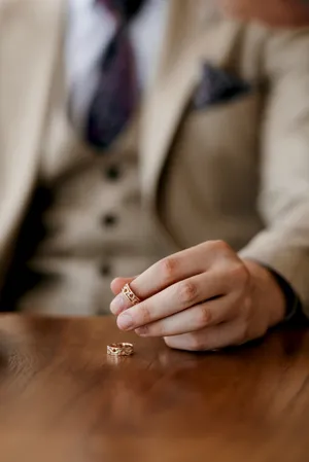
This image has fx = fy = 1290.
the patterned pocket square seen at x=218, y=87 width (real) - 0.07m
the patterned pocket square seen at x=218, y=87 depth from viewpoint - 1.82m
